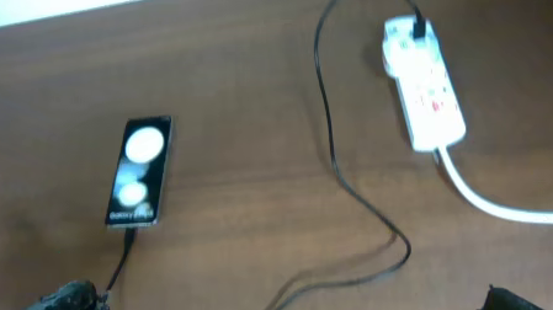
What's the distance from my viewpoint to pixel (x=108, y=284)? It's 48.7 centimeters away.
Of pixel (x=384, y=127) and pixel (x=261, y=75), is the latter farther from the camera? yes
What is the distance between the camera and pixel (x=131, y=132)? Roughly 59.0 centimeters from the viewpoint.
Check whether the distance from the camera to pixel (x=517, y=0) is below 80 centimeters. yes
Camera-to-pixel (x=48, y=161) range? Estimated at 60.0 centimeters.
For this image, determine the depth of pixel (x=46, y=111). About 65.2 centimeters.
